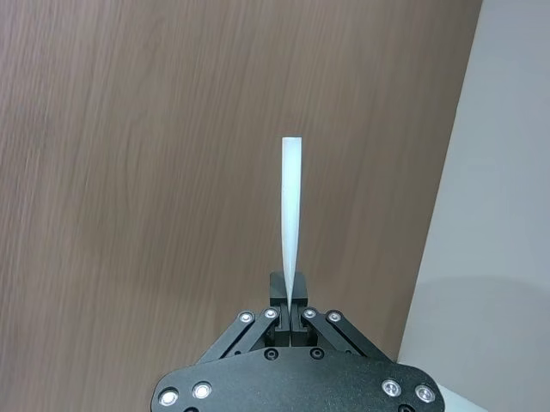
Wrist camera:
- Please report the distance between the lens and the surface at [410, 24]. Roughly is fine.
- About 53 cm from the camera.
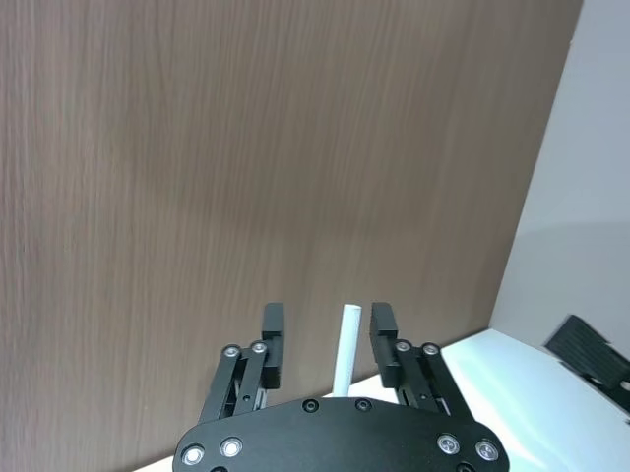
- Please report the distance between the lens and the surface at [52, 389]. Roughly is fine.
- About 26 cm from the camera.
